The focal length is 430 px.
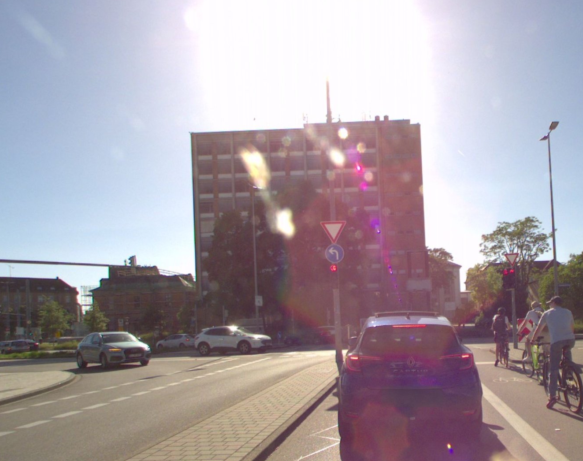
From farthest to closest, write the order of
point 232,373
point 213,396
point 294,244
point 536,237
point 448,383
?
point 536,237
point 294,244
point 232,373
point 213,396
point 448,383

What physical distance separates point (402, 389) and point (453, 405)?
0.62 meters

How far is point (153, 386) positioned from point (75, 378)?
6.58 metres

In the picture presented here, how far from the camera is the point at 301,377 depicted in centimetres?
1001

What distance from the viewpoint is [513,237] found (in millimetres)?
61282

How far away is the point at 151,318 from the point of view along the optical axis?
55.4 m

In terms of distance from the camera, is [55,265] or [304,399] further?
[55,265]

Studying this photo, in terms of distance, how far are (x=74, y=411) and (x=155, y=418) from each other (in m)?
2.51

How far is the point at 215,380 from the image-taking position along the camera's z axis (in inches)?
472

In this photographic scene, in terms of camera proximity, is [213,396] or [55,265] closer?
[213,396]

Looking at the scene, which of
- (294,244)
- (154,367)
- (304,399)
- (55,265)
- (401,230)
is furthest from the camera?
(401,230)

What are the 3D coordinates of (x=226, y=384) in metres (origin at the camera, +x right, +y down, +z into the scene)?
(-1.59, 3.77, 10.88)

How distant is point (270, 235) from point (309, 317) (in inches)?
426

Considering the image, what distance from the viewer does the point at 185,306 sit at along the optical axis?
82.3 meters

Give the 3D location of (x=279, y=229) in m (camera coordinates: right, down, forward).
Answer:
(-1.05, 0.06, 53.04)

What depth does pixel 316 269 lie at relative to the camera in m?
57.2

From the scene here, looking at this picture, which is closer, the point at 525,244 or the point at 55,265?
the point at 55,265

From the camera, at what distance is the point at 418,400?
4483mm

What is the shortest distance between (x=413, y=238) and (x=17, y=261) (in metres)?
63.9

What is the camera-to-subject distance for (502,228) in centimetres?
6136

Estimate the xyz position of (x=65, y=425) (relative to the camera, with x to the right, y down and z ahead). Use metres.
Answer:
(-3.58, 3.18, 7.64)

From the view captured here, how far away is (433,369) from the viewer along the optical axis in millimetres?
4513

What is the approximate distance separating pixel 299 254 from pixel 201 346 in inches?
1089
